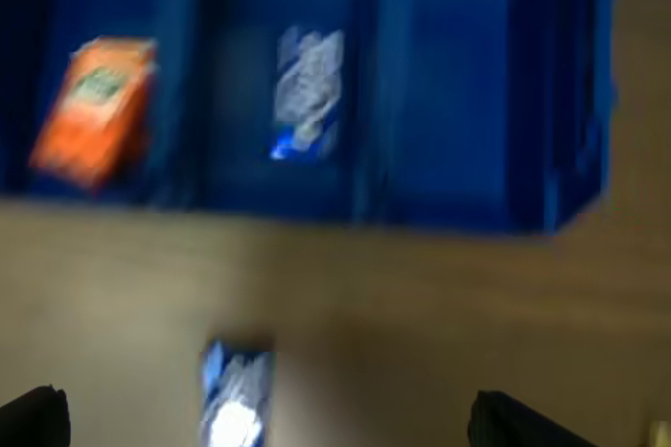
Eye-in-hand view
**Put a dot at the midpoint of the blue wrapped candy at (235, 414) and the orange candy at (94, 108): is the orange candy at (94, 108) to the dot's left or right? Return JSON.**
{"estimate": "left"}

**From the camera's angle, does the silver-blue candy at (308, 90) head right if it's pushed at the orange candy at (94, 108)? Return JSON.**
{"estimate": "no"}

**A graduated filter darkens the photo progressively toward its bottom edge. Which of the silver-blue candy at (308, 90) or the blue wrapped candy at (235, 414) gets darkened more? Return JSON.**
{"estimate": "the blue wrapped candy"}

